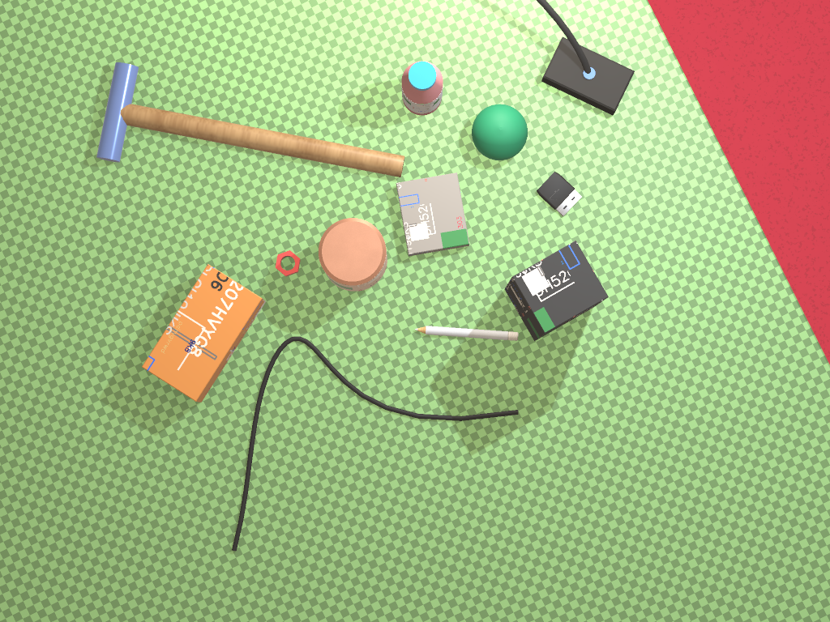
farther from viewpoint the box at (203,334) vs point (767,95): point (767,95)
farther from viewpoint the plug at (558,193) vs point (659,10): point (659,10)
estimated depth of the can at (352,254): 241 cm
